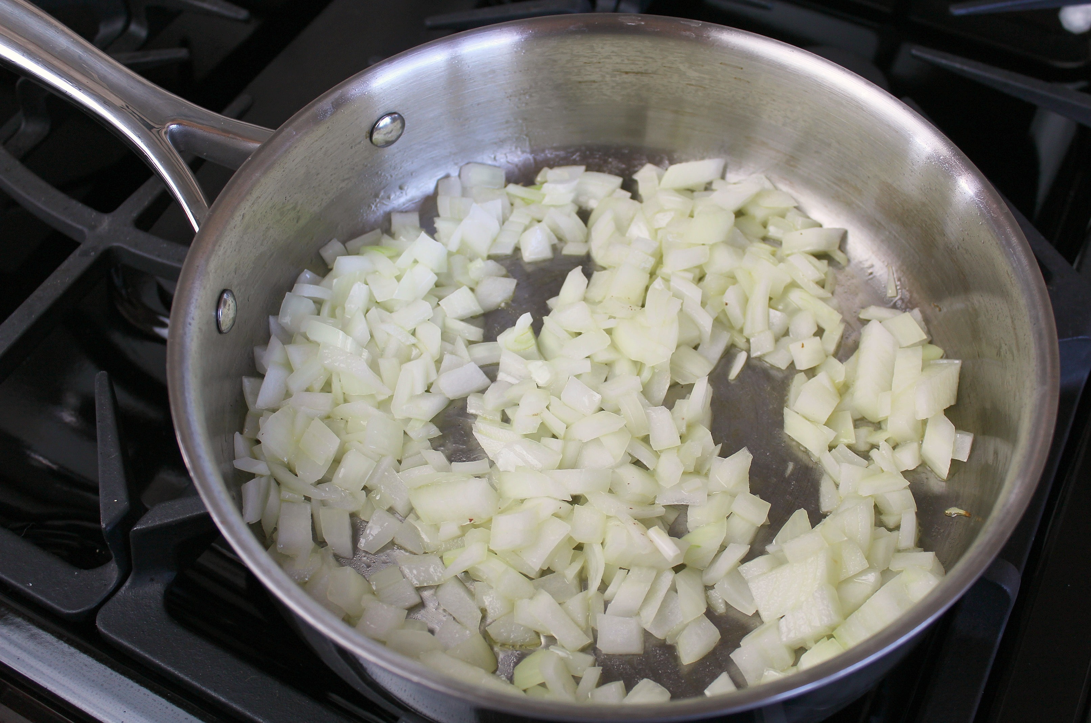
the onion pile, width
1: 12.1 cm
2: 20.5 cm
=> 2
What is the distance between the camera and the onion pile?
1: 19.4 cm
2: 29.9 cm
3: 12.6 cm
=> 2
